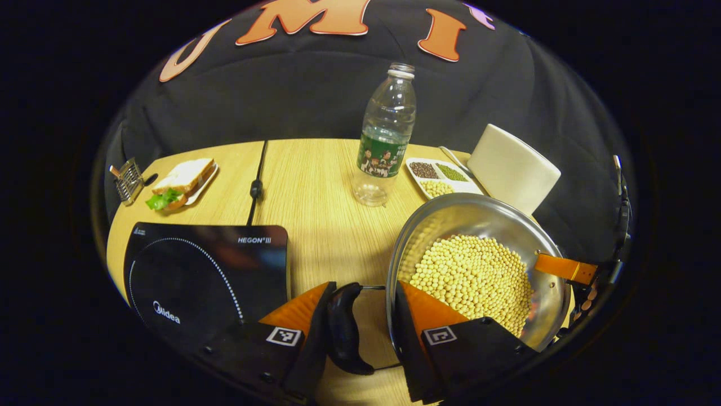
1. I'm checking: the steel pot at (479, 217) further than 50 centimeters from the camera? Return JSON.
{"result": false}
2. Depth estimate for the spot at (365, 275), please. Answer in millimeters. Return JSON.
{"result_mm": 197}
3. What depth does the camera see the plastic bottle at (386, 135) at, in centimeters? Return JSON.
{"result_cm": 19.7}
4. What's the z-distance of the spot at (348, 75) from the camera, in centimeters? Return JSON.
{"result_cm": 31.7}
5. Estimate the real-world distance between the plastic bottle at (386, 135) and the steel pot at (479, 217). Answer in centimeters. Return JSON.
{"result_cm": 17.2}
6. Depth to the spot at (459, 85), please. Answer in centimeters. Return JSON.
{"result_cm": 32.6}
